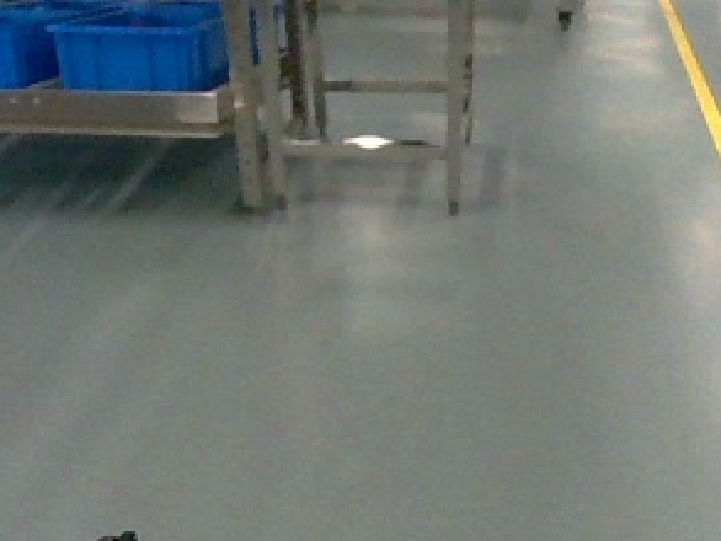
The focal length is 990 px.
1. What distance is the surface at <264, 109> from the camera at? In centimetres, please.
~257.4 centimetres.
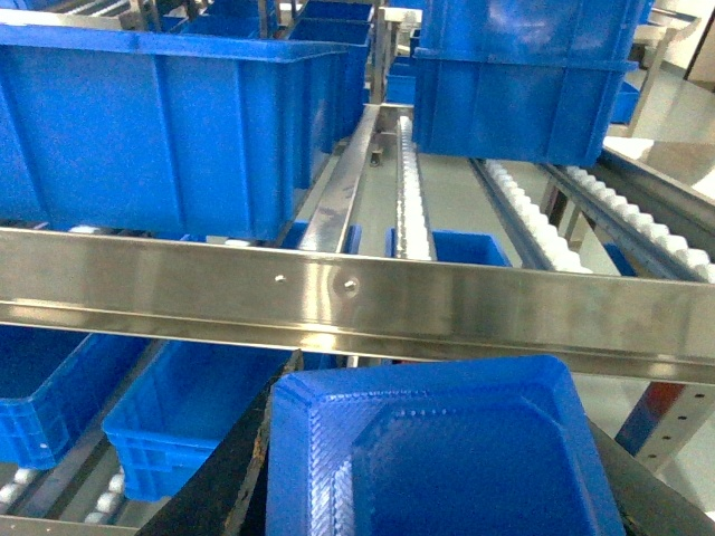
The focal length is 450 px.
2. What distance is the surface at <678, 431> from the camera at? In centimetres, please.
~63.8 centimetres.
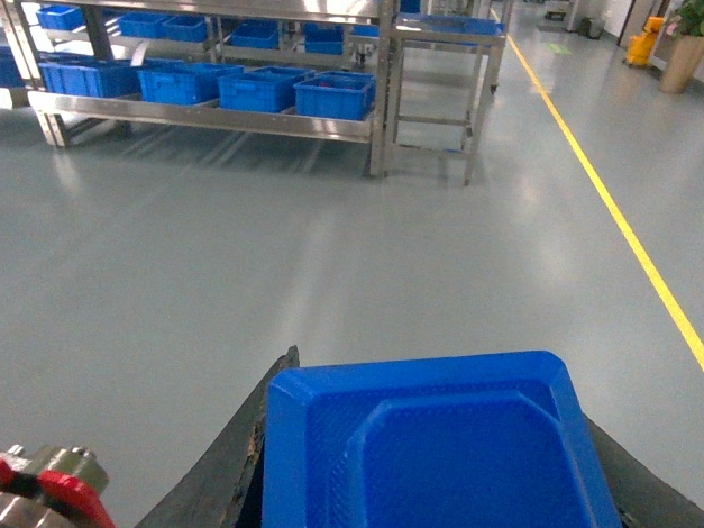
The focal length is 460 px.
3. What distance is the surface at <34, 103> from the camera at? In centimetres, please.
~251.6 centimetres.
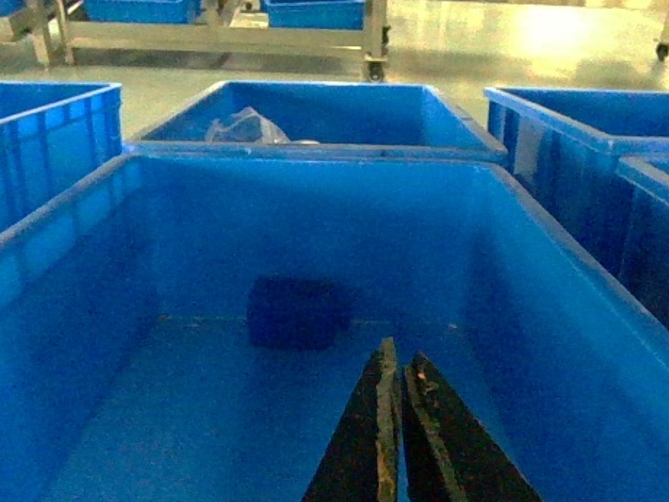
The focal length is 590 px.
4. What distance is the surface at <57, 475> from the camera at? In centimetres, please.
~36.9 centimetres.
